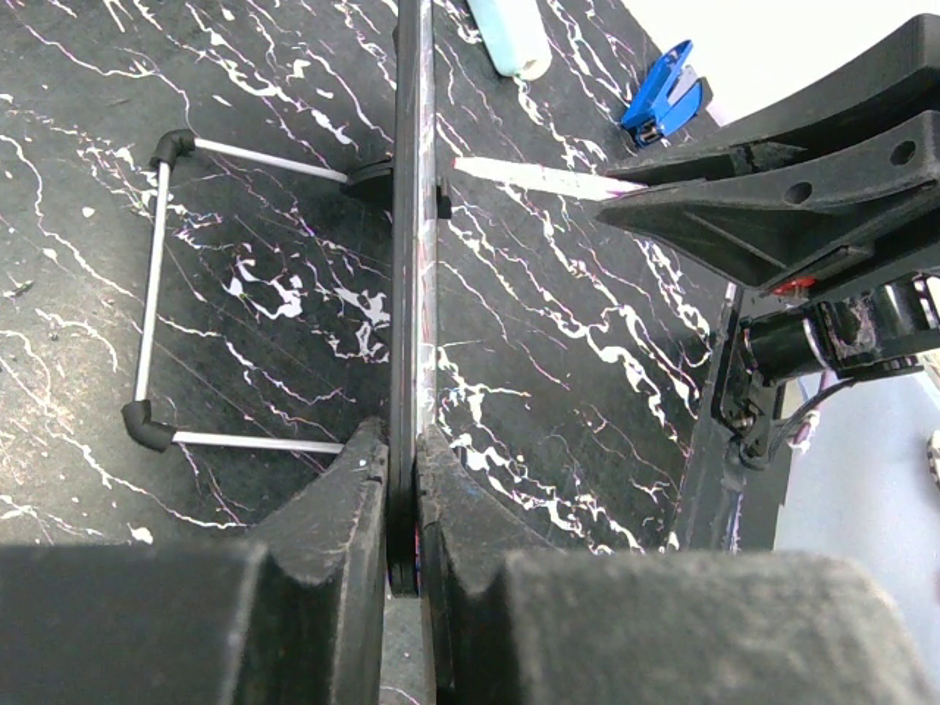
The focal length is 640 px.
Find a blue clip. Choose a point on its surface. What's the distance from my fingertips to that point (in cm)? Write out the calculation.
Where the fingertips would meet: at (399, 434), depth ≈ 14.9 cm
Blue clip: at (674, 94), depth ≈ 59.6 cm
Ahead = object depth - fingertip depth = 59.6 - 14.9 = 44.7 cm
Right of the fingertips ≈ 25.3 cm
Down from the fingertips ≈ -26.8 cm
Distance = √(ahead² + right² + down²) = √(44.7² + 25.3² + (-26.8)²) = 57.9 cm
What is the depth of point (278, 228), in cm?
34.0
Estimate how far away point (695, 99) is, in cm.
61.2
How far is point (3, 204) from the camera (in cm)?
26.6
